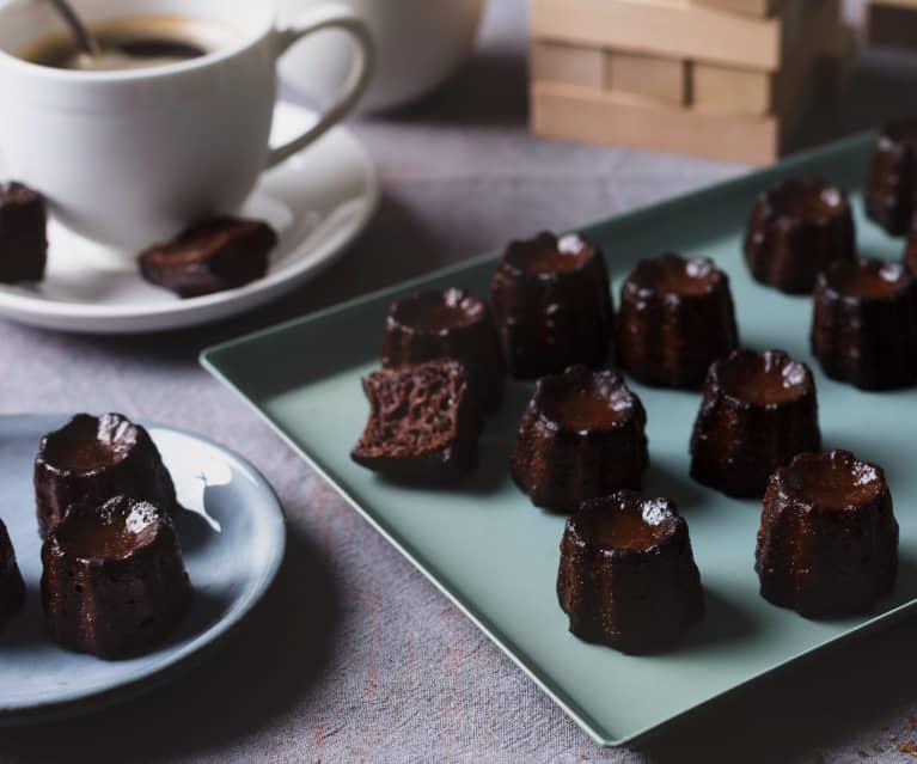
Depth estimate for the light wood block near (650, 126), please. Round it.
71 cm
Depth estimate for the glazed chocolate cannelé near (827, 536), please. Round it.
51 cm
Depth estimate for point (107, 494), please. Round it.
53 cm
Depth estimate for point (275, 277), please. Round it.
62 cm
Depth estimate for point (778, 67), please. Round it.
68 cm
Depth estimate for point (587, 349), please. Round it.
60 cm
